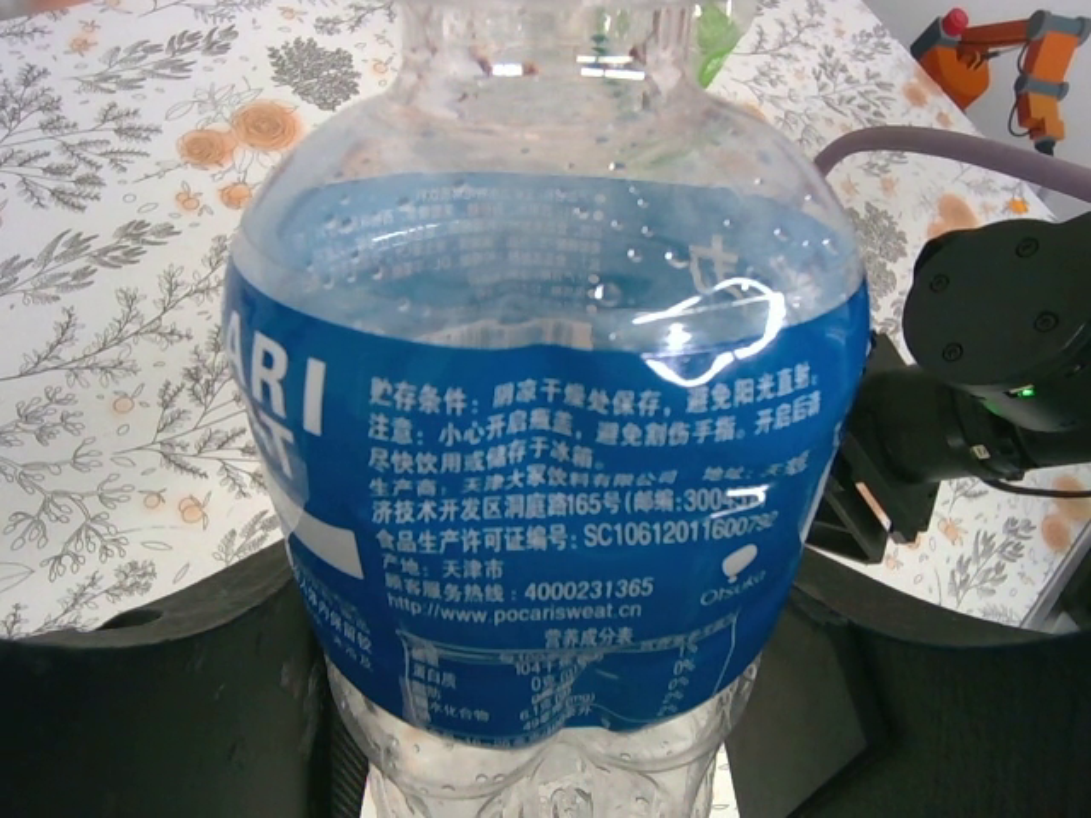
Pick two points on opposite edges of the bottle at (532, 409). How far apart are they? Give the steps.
Actual size ≈ 5.7 cm
Endpoints: (248, 409), (846, 409)
Size in pixels = 846 - 248 = 598 px
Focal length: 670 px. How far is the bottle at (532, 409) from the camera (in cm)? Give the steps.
Depth = focal length × actual size / size in pixels = 670 × 5.7 / 598 = 6.4 cm
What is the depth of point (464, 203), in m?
0.06
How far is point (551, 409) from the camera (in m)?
0.06
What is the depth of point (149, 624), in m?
0.07
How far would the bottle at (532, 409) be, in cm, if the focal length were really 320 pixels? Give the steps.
Depth = focal length × actual size / size in pixels = 320 × 5.7 / 598 = 3.1 cm
